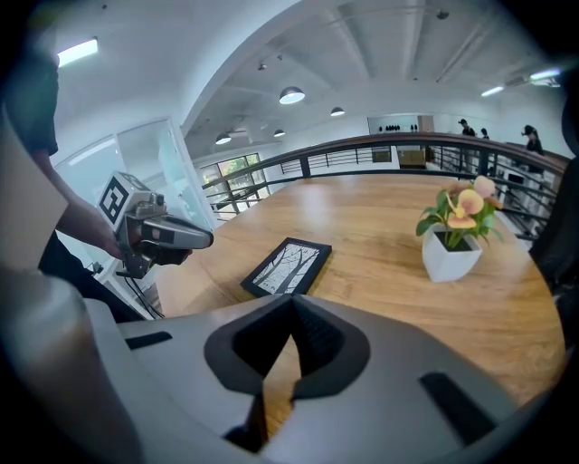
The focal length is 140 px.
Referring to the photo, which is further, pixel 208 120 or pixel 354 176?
pixel 208 120

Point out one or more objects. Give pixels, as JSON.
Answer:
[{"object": "potted flower", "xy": [457, 227]}]

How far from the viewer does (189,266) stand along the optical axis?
334 mm

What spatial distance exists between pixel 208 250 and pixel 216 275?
5.80 inches

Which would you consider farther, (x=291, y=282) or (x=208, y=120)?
(x=208, y=120)

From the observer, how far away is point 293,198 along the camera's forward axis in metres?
0.629

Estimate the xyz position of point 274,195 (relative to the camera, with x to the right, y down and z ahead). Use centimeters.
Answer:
(-8.7, -17.9, 76.1)

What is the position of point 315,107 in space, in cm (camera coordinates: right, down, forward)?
(95.0, -445.8, 409.2)

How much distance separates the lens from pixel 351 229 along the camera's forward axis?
1.014 ft

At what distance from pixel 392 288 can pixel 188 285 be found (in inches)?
16.08

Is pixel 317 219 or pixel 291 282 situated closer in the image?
pixel 291 282

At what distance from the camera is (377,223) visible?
0.990 feet

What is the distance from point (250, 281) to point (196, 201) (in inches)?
101.25

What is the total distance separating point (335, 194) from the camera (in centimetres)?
54.2

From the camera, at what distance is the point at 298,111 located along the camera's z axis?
4386 mm

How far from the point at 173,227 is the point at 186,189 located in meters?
2.737

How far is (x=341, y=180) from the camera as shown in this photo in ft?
2.319

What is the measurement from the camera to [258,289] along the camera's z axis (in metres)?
0.216
